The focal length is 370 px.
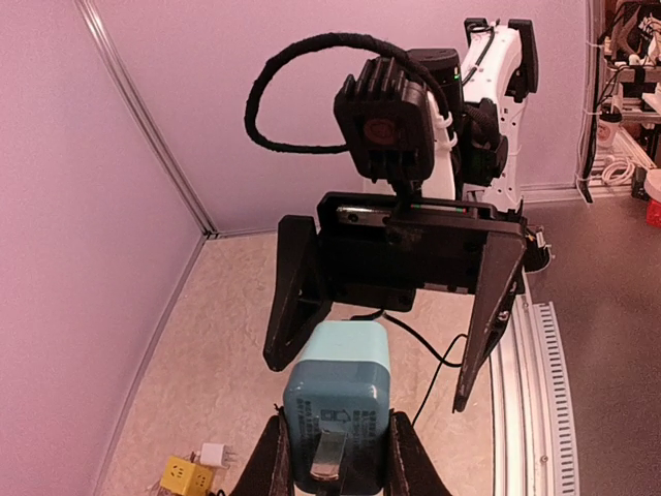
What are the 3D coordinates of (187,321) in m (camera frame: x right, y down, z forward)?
(-0.333, 0.169, 0.790)

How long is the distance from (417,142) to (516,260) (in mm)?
69

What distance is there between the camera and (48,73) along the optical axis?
52.4cm

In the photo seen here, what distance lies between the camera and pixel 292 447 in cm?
8.4

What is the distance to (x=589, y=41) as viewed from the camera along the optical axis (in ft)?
1.651

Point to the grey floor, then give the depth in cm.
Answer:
[621, 288], 53.5 cm

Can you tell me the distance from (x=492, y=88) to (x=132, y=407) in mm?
837

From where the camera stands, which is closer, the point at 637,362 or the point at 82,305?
the point at 637,362

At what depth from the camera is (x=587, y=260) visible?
1.978ft

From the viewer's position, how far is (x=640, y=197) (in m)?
0.649

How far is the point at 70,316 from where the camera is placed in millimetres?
585

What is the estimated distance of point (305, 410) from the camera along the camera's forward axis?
0.269 feet

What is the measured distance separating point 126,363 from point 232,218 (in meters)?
0.502

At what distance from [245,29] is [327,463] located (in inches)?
29.99

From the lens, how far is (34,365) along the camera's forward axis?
0.484m

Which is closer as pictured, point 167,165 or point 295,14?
point 295,14

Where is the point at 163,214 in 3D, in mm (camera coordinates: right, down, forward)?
(-439, -89, 886)

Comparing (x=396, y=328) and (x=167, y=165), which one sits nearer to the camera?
(x=396, y=328)
